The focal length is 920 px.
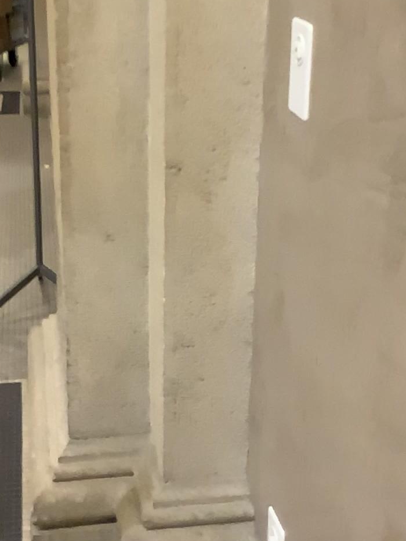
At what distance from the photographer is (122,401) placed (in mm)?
1997

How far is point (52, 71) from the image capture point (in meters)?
1.71

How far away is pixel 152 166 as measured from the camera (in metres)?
1.68

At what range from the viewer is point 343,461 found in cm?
133

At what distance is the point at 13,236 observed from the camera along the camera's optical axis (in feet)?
11.7

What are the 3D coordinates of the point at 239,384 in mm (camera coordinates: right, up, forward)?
(71, -223, 1844)

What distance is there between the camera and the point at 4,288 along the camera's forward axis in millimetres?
3311

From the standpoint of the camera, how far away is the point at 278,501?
66.7 inches

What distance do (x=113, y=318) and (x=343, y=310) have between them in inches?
28.9

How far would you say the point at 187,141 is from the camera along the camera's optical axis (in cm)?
160

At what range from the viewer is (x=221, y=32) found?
5.07 ft

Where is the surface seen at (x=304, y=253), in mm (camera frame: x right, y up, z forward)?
(157, 27, 1440)

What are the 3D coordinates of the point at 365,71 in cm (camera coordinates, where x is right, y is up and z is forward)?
(20, 25, 114)
